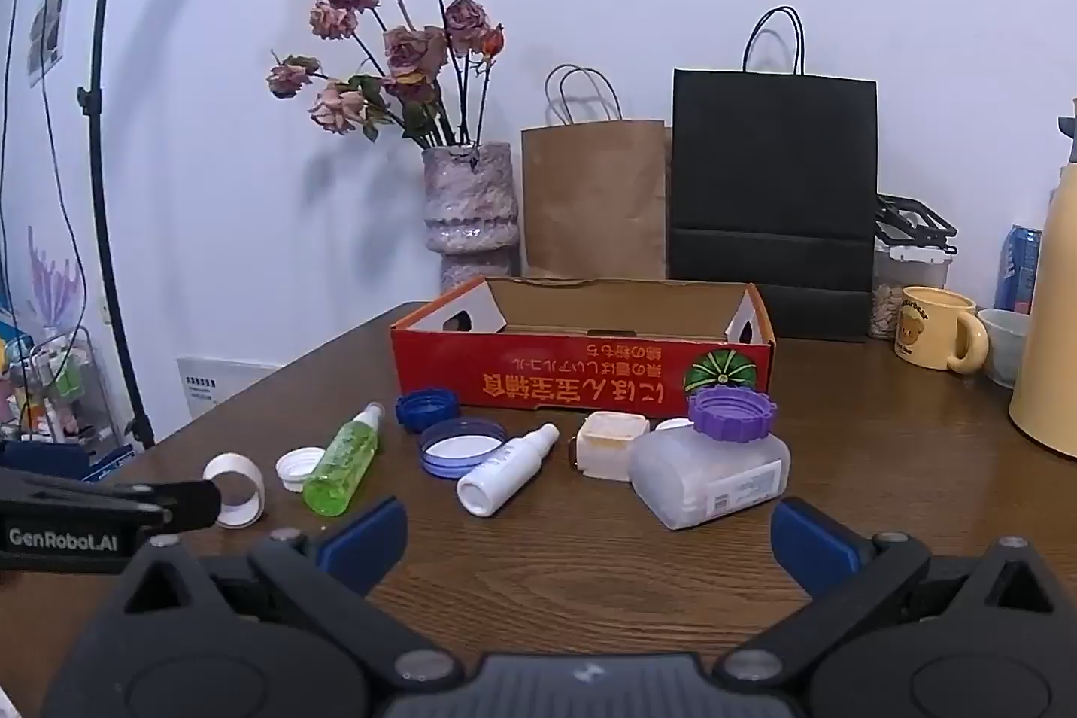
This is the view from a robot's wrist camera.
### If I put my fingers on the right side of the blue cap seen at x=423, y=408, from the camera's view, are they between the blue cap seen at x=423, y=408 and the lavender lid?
Yes

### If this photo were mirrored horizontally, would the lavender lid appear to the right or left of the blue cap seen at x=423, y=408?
Left

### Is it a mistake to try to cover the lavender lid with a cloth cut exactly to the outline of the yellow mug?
No

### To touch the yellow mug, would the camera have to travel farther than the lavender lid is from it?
Yes

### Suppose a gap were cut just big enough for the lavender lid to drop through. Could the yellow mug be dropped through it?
No

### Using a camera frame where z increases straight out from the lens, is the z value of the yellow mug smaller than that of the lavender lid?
No

